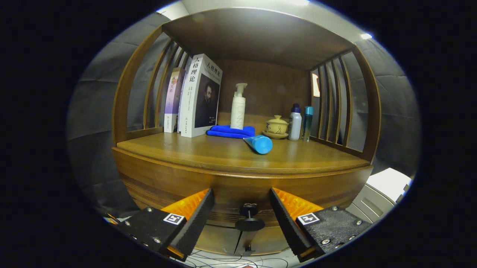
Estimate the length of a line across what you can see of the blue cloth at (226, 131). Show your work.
True size: about 13.6 cm
Edges: (207, 131), (254, 132)
Size in pixels = sqrt((254 - 207)^2 + (132 - 131)^2) = 47 px
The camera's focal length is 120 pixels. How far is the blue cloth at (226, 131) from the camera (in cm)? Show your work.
Distance = focal length * true size / size in pixels = 120 * 13.6 / 47 = 34.7 cm
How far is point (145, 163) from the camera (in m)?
0.14
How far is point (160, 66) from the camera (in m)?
0.22
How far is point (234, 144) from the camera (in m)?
0.26
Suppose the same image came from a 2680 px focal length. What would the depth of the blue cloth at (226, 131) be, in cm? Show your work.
Distance = focal length * true size / size in pixels = 2680 * 13.6 / 47 = 775.5 cm
